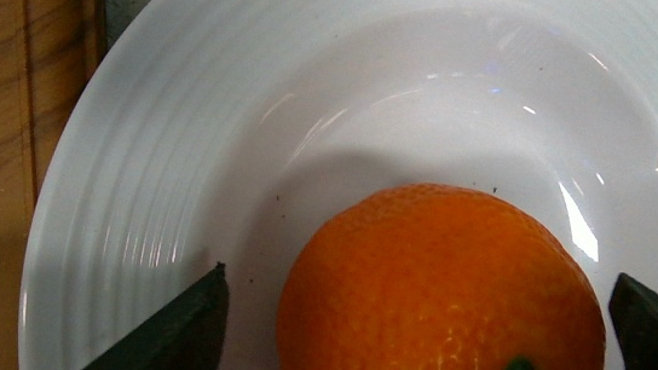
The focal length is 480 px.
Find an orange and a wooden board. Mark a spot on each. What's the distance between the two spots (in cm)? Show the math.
Orange: pixel (438, 334), depth ≈ 8.4 cm
Wooden board: pixel (22, 145), depth ≈ 10.9 cm
Offset in the image plane ≈ 9.8 cm
Depth offset = 10.9 - 8.4 = 2.5 cm
Distance = √(offset in the image plane² + depth offset²) = √(9.8² + 2.5²) = 10.1 cm
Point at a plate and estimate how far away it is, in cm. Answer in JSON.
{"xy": [140, 145], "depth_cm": 10.0}
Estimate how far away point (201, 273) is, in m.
0.11
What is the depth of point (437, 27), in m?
0.13
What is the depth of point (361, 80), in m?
0.13
